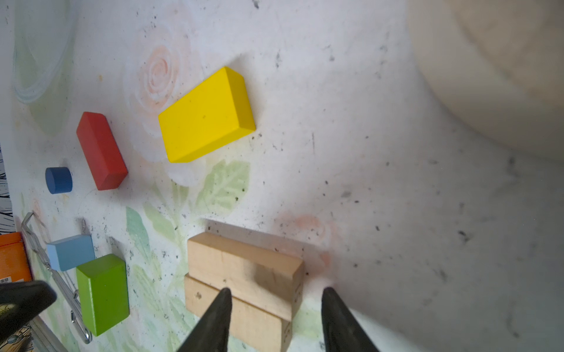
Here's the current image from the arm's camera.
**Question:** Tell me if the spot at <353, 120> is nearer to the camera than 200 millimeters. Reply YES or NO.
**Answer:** YES

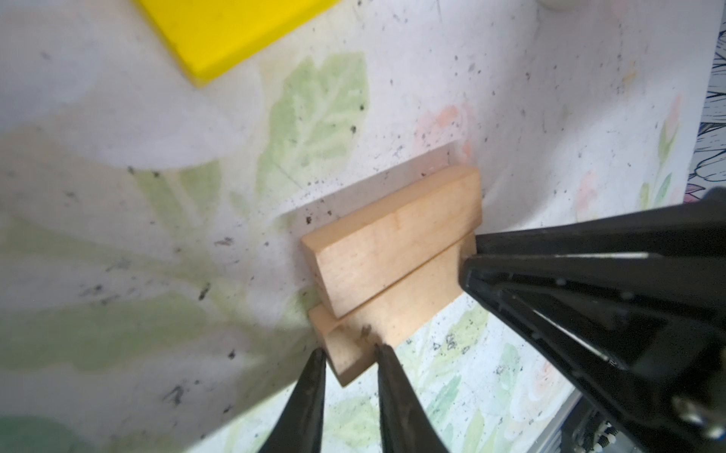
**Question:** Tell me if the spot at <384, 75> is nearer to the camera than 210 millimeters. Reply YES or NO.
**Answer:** YES

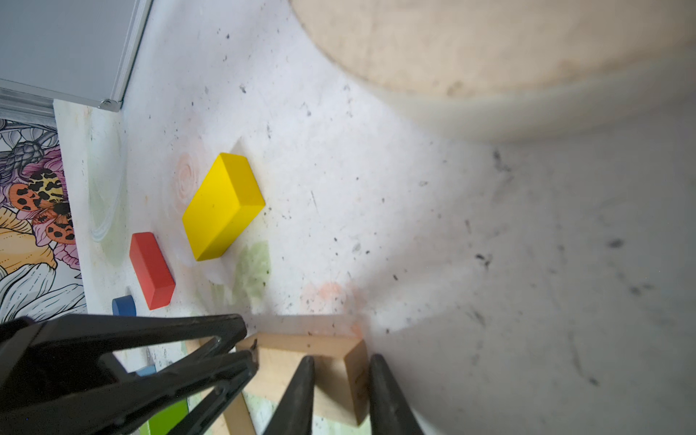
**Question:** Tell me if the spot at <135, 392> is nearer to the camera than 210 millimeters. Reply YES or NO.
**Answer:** YES

